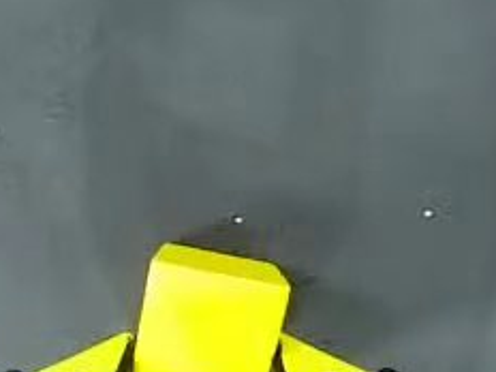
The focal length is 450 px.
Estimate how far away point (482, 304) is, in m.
0.120
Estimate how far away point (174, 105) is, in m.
0.123
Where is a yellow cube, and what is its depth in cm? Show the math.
Pixel: (214, 306)
Endpoints: (142, 314), (278, 341)
Apparent size = sqrt((278 - 142)^2 + (341 - 314)^2) = 139 px
True size ≈ 2.9 cm
Depth = focal length * true size / apparent size = 450 * 2.9 / 139 = 9.4 cm
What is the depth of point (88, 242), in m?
0.122
